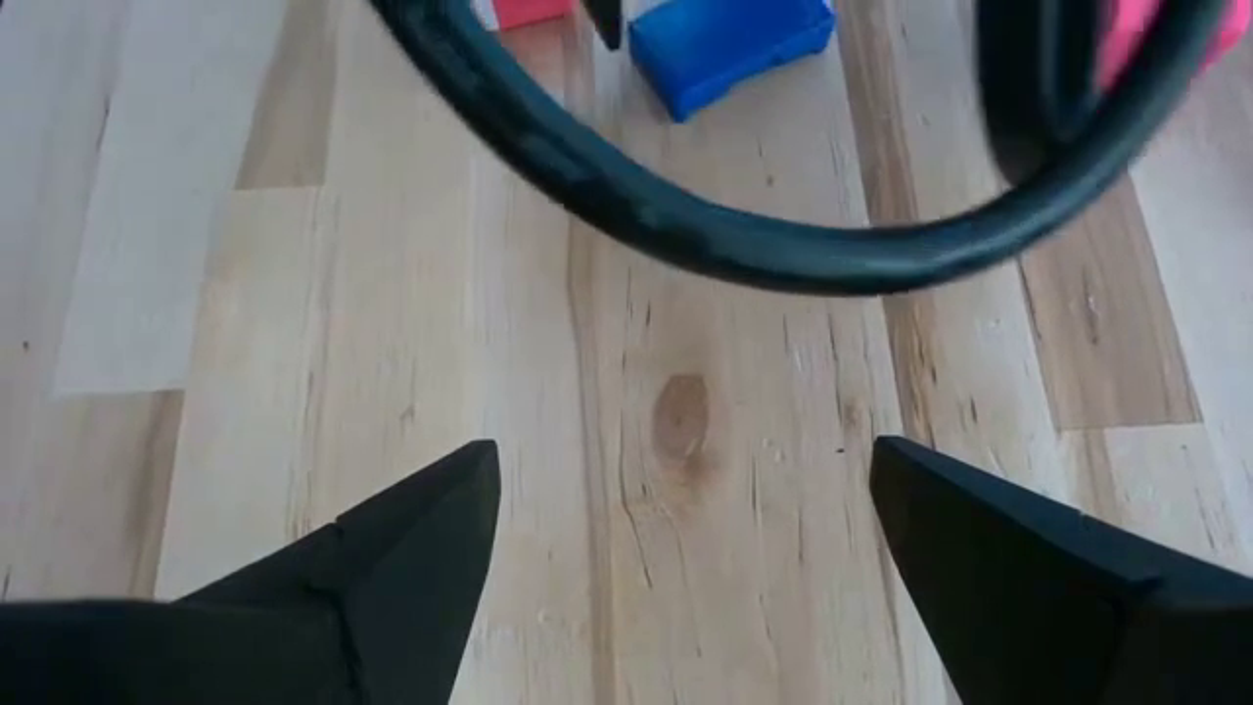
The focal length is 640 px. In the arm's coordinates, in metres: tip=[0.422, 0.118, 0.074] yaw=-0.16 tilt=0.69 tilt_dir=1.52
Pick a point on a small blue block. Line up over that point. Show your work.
Small blue block: pixel (707, 42)
Where the gripper would land: (699, 506)
Gap right in the picture ≈ 0.006 m
Gap up in the picture ≈ 0.148 m
Picture right, in the arm's axes = (cos(yaw), sin(yaw)) = (cos(-0.16), sin(-0.16)) = (0.987, -0.159)
Picture up, in the arm's axes = (-sin(yaw), cos(yaw)) = (0.159, 0.987)
Move = gap right * picture right + gap up * picture up = 0.006 * (0.987, -0.159) + 0.148 * (0.159, 0.987) = (0.029, 0.145) m
New position = tip + move = (0.422, 0.118) + (0.029, 0.145) = (0.451, 0.263) m
Distance to move = sqrt(0.029^2 + 0.145^2) = 0.148 m
Already lined up (within 0.02 m)? 0.148 >= 0.02, so no
